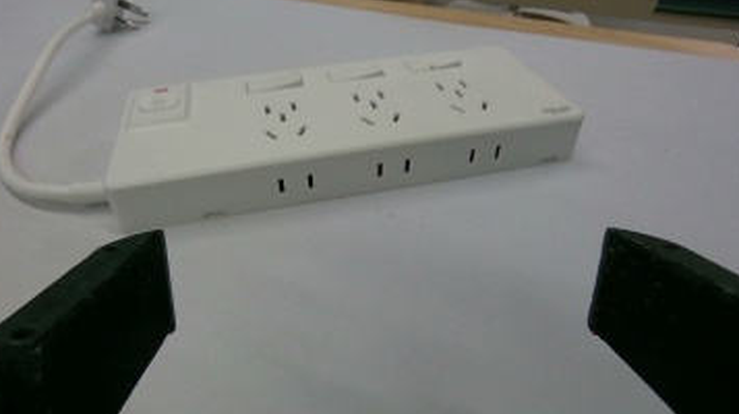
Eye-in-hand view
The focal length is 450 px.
Question: I'd like the real length of the power strip, please. Report lengths in centimetres. Reply in plain English.
Answer: 21.1 centimeters or so.

